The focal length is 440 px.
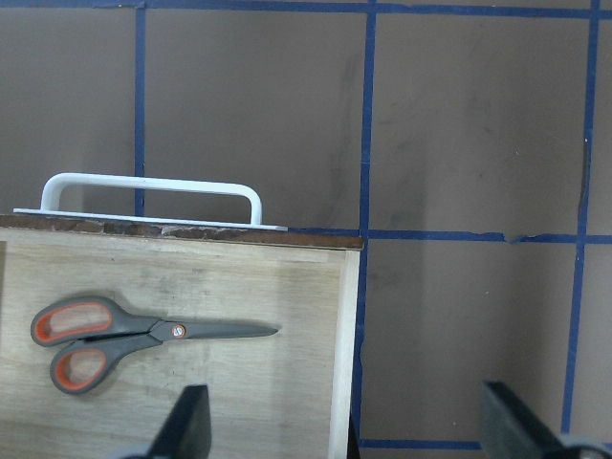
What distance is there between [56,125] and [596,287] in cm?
61.4

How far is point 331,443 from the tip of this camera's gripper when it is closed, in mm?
234

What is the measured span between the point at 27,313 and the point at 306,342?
0.773 ft

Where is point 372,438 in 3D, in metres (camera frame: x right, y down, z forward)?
(0.069, 0.239, 0.499)

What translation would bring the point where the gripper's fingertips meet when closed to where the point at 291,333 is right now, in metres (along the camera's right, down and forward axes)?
(-0.028, 0.029, 0.211)

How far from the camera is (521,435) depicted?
11.6 cm

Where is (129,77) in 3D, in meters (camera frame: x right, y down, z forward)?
(-0.194, -0.159, 0.470)

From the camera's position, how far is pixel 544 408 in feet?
1.630

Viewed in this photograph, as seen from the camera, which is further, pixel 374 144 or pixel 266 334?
pixel 374 144

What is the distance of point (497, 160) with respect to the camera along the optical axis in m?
0.476

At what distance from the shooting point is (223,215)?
1.578 feet

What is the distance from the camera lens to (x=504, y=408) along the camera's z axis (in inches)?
4.98

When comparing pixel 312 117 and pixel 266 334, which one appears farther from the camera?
pixel 312 117

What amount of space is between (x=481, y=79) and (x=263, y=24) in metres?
0.239

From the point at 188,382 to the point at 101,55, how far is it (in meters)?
0.349

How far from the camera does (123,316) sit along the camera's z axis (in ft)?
1.186

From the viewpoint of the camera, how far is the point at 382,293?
19.17 inches

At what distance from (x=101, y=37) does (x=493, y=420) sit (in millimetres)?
505

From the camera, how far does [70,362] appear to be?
366 millimetres

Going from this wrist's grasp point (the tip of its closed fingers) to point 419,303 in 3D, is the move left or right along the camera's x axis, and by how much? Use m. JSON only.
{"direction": "right", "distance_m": 0.108}

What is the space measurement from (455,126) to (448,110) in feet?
0.061

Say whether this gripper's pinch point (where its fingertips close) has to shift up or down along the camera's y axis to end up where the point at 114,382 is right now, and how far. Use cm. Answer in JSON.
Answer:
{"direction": "down", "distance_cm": 7.0}

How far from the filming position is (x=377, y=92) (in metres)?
0.471

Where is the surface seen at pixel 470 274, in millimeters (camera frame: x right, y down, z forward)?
(175, 53, 486)
